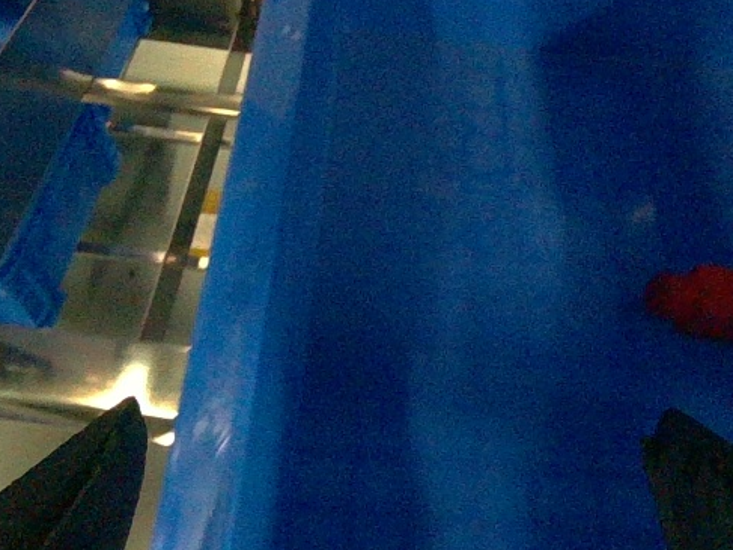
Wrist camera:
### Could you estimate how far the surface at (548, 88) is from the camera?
17.0 inches

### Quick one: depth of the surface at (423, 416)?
12.0 inches

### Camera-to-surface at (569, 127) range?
16.3 inches

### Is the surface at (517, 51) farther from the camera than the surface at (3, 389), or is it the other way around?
the surface at (517, 51)

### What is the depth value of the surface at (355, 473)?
11.3 inches

